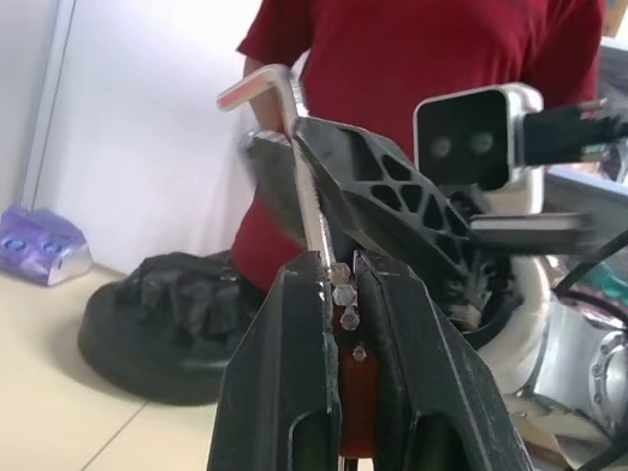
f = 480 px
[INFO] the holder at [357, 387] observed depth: 2.8 inches
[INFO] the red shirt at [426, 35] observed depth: 22.8 inches
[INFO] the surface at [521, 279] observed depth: 6.6 inches
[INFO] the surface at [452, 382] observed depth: 2.5 inches
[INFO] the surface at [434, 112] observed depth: 7.5 inches
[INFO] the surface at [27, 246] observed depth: 23.4 inches
